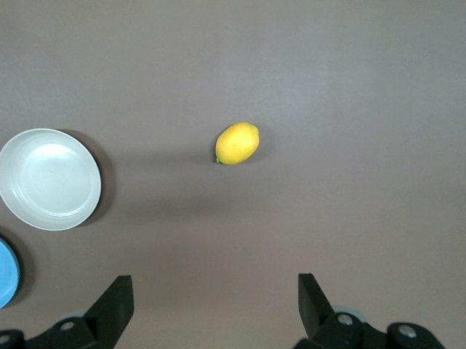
the lemon est. width ... 75 mm
which nearer the beige-pink plate vs the lemon ... the lemon
